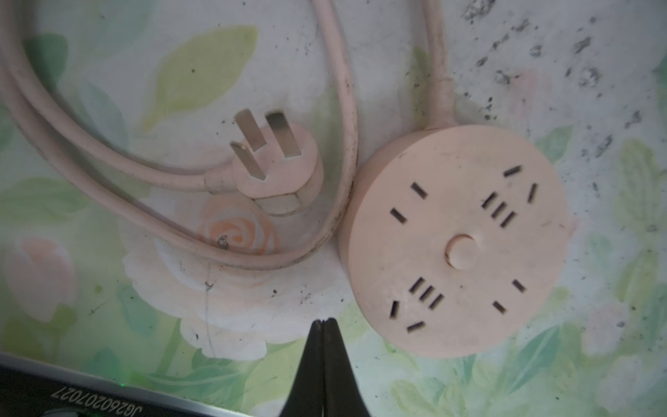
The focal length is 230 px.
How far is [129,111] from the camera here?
0.349 feet

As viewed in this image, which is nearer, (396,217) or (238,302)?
(396,217)

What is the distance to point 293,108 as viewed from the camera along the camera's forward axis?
11.2 centimetres

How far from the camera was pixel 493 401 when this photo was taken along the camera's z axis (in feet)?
0.517

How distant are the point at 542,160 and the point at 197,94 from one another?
15.2cm

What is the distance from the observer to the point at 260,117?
0.365ft

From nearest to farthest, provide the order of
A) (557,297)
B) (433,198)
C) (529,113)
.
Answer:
(433,198), (529,113), (557,297)

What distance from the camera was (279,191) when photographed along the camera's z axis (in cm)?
8.8

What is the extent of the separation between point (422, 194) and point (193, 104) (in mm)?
108

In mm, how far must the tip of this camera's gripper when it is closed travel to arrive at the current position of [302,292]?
39

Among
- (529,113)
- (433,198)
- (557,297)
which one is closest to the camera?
(433,198)

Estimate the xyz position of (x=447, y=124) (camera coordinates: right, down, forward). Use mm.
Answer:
(60, -35, 115)

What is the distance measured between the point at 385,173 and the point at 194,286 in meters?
0.113

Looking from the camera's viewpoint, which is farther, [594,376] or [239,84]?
[594,376]

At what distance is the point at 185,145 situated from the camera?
11.1 centimetres

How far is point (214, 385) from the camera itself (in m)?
0.138

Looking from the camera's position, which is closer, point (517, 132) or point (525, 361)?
point (517, 132)

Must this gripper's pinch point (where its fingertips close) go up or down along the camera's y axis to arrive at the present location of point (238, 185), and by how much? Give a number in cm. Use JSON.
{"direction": "up", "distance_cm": 5.6}

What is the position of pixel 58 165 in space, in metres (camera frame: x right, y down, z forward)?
(-0.118, -0.015, 0.103)

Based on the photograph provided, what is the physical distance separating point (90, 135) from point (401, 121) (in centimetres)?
14.3

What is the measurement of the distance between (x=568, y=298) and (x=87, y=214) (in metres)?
0.275

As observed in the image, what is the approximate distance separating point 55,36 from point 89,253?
9.2 centimetres

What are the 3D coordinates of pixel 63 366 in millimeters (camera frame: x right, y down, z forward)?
(-145, 86, 129)

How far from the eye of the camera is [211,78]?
0.350ft

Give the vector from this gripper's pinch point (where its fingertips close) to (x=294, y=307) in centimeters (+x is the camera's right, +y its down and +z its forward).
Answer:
(-1.7, 0.5, 3.8)

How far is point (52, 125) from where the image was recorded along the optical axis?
10.0 cm

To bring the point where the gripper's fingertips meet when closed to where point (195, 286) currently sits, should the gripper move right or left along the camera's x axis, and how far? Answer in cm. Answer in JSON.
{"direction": "left", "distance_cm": 6.9}
